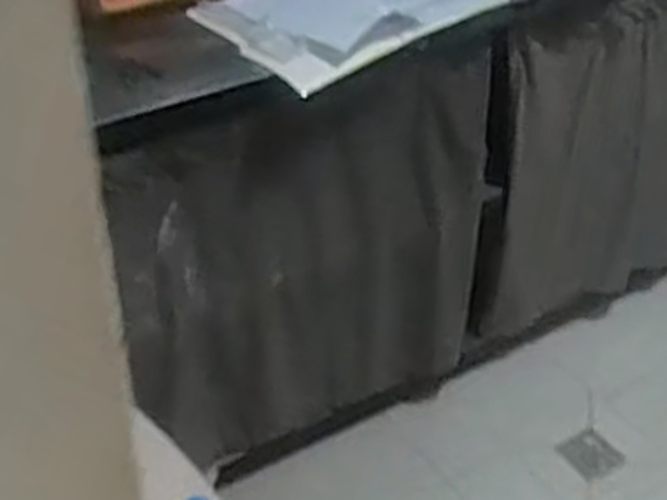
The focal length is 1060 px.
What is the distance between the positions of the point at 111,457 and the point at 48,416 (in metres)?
0.051

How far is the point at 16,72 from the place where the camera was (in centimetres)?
40.1

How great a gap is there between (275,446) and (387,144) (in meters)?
0.558

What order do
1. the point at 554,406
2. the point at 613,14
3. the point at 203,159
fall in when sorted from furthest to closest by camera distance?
the point at 554,406 > the point at 613,14 > the point at 203,159

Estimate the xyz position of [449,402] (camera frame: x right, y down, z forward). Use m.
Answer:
(0.219, 0.291, 2.021)

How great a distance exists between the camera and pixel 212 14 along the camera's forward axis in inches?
59.18

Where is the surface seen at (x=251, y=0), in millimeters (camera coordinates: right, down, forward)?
(-120, -363, 1524)

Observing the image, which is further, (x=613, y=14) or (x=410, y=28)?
(x=613, y=14)

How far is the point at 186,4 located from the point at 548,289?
94.5 centimetres

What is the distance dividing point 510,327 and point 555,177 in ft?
1.065

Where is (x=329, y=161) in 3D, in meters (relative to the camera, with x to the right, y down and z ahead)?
(-0.006, -0.137, 1.632)

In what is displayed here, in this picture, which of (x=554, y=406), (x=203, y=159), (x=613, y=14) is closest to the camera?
(x=203, y=159)

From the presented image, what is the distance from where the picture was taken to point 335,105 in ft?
5.195

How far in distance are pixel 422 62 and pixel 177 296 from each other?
516mm

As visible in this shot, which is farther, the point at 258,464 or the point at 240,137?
the point at 258,464

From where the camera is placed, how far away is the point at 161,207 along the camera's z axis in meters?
1.464

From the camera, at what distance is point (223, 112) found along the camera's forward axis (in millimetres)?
1456

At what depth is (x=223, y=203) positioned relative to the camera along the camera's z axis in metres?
1.545

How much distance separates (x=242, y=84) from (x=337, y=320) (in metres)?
0.518

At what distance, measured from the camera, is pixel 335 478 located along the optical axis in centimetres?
184.6

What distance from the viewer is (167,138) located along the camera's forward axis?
141.6 centimetres

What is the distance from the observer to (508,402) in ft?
6.717
